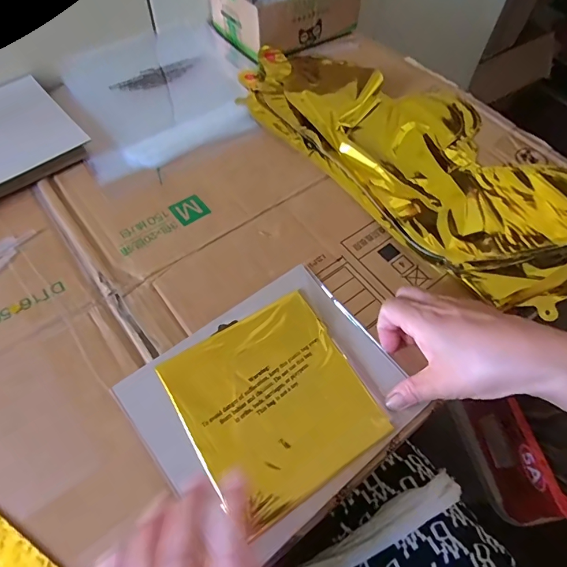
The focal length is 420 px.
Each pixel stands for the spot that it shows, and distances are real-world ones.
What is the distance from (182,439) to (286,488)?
3.27 inches

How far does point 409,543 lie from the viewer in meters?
0.462

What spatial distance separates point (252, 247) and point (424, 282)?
170 millimetres

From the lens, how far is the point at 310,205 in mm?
443

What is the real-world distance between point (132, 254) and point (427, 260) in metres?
0.286

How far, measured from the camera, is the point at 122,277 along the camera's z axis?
15.32 inches

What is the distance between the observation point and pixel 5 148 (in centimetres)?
45.4

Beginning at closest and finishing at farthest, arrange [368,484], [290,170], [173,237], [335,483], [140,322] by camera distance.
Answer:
[335,483], [140,322], [173,237], [290,170], [368,484]

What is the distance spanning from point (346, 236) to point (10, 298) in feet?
1.049

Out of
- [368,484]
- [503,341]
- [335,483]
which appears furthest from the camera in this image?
[368,484]

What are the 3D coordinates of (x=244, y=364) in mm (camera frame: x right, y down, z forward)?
(-32, 65, 339)

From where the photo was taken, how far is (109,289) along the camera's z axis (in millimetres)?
382

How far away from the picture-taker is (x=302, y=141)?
0.494 metres

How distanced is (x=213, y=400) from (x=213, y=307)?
8.6 centimetres

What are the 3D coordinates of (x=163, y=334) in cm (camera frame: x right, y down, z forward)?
(-10.4, 4.4, 36.2)

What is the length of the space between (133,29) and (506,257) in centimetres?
57.9

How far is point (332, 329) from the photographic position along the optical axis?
0.366 metres

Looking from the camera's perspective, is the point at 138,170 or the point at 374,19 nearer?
the point at 138,170

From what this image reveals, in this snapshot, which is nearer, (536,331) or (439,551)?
(536,331)

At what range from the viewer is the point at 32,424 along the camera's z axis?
0.319 meters

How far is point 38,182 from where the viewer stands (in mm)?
451

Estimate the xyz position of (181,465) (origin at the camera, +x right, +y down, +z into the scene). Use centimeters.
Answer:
(-7.3, 13.1, 30.0)

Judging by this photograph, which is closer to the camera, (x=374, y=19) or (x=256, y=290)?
(x=256, y=290)
